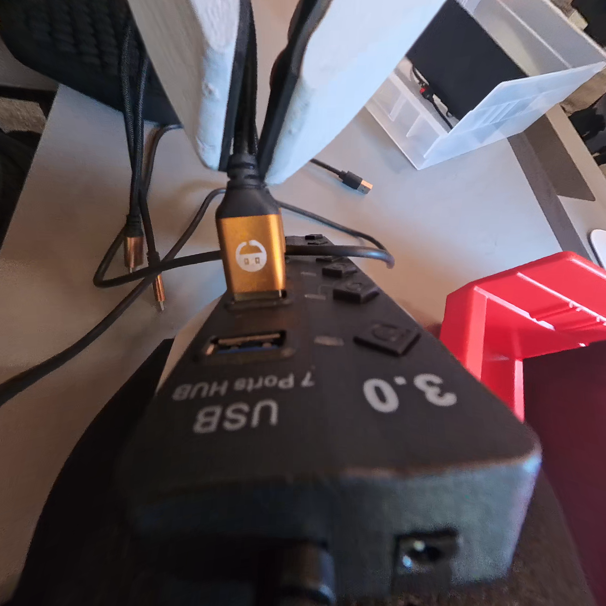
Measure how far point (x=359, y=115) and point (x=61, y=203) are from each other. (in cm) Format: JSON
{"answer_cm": 32.7}
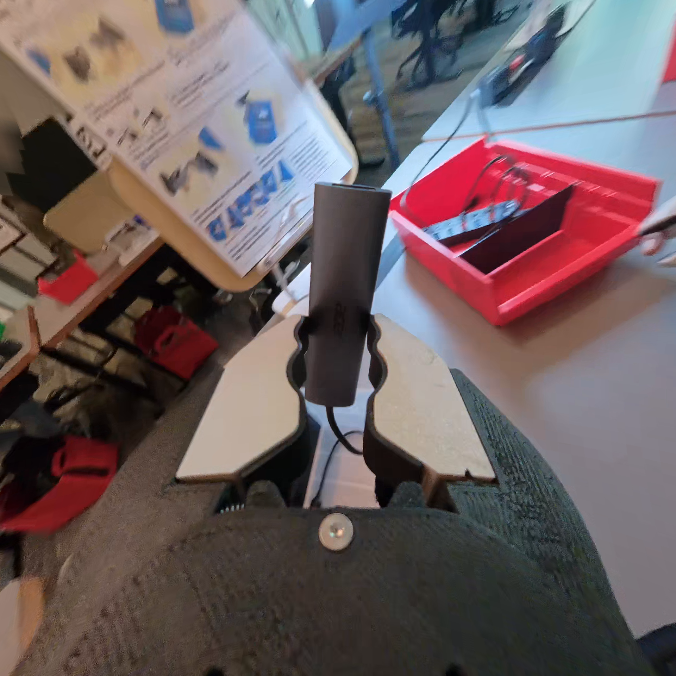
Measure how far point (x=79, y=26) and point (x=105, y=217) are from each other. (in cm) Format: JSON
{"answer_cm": 125.4}
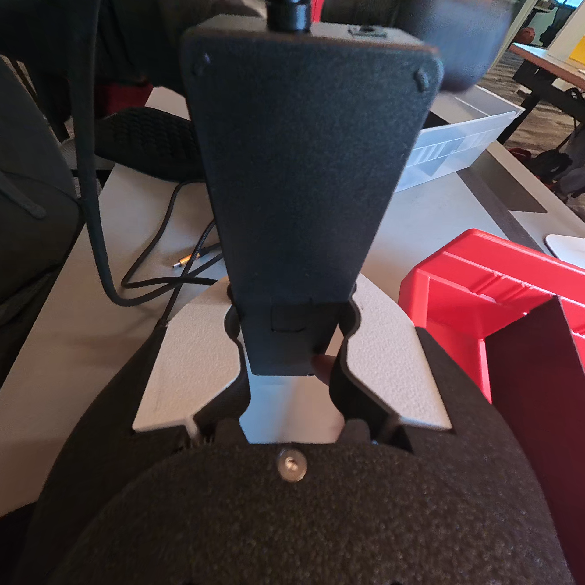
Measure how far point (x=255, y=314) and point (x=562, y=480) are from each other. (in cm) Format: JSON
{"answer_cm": 21.0}
